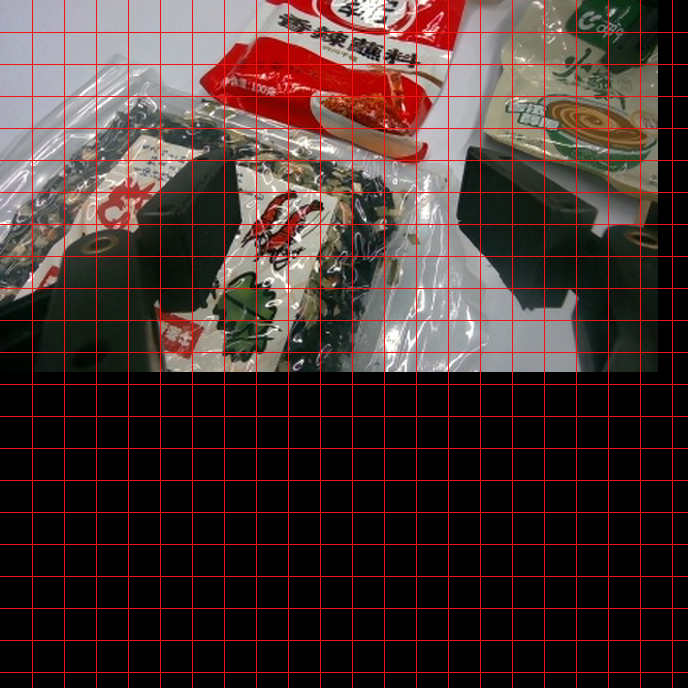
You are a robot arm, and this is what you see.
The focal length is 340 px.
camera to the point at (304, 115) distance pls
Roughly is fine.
21 cm.
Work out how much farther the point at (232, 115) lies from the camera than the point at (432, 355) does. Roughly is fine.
6 cm.
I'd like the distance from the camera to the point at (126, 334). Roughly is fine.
5 cm.
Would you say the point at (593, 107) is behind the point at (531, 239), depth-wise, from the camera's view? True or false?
True.
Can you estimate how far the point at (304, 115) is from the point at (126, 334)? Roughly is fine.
17 cm.
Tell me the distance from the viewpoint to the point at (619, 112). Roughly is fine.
22 cm.
